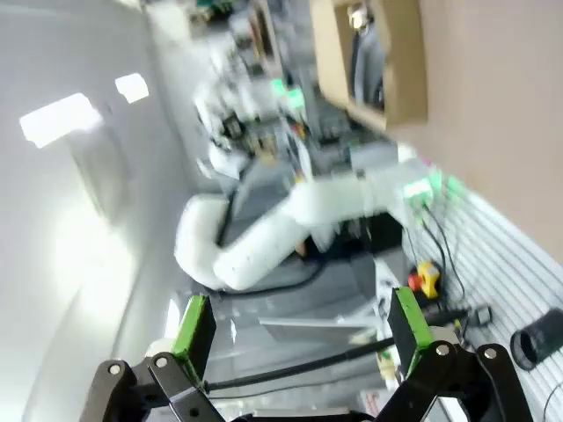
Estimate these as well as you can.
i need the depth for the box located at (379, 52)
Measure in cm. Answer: Looks like 48.7 cm.
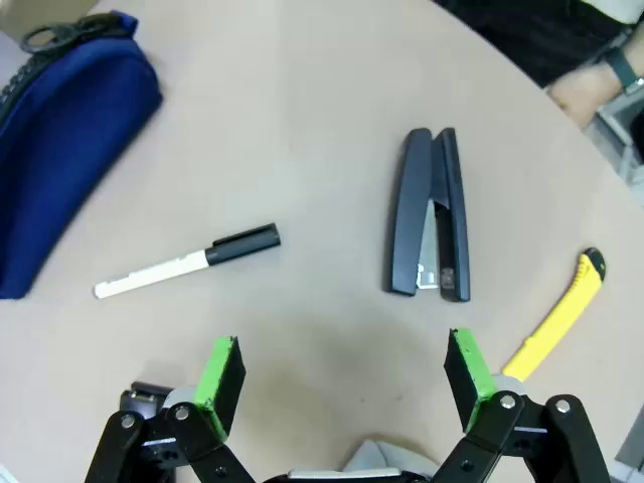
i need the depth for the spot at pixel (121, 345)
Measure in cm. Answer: Looks like 22.8 cm.
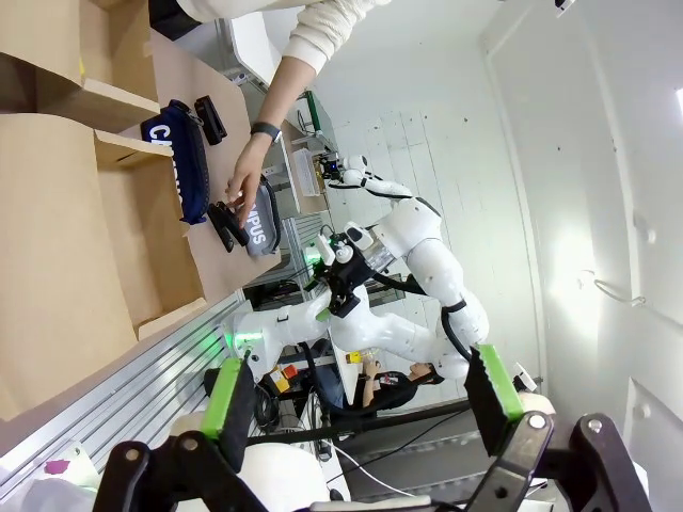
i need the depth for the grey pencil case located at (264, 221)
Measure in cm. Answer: Looks like 100.8 cm.
